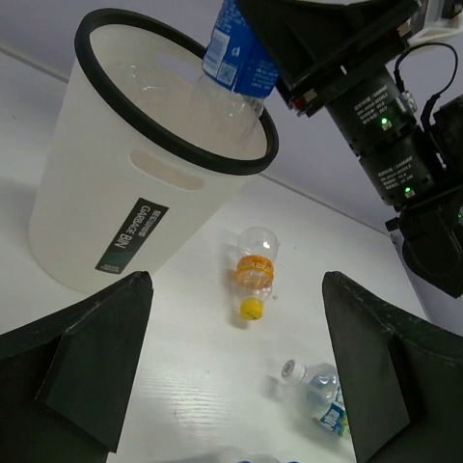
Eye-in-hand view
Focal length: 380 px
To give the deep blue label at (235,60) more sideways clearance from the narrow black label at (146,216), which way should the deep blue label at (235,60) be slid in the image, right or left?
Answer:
right
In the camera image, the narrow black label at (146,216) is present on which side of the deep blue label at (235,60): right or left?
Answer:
left
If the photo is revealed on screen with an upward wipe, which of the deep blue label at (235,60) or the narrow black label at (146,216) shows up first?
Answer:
the narrow black label
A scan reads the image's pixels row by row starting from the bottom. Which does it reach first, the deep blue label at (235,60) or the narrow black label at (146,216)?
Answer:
the narrow black label
